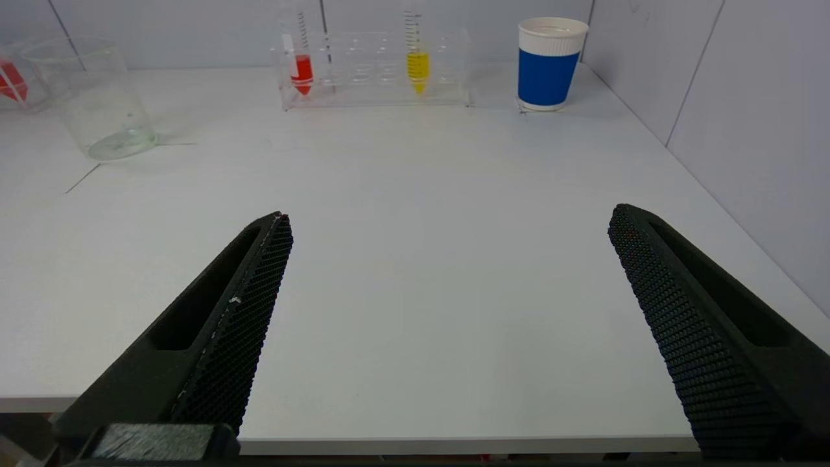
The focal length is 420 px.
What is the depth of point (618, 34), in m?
0.539
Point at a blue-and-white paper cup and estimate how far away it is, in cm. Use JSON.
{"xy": [552, 36], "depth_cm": 44.9}
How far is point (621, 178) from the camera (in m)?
0.394
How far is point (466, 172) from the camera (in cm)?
40.8
